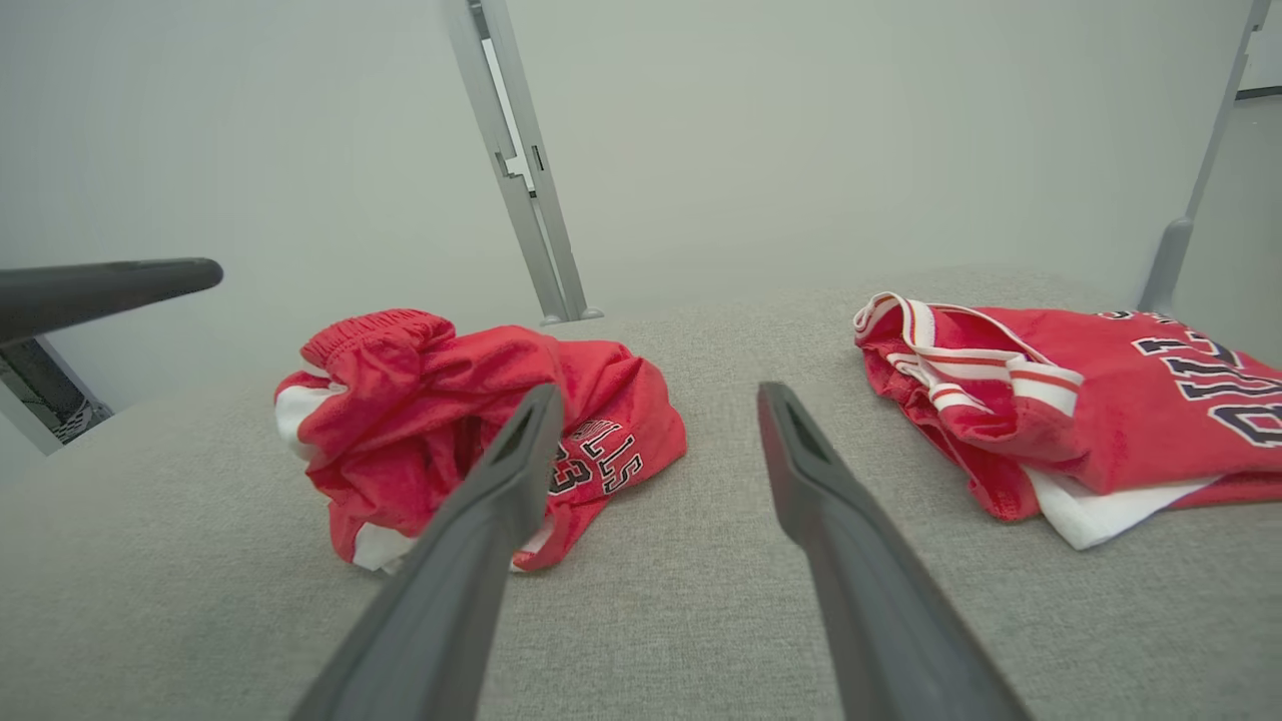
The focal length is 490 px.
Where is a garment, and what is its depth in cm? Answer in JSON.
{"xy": [394, 412], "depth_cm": 21.1}
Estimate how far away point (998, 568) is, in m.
0.207
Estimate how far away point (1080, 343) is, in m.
0.270
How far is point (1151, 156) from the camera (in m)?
0.676
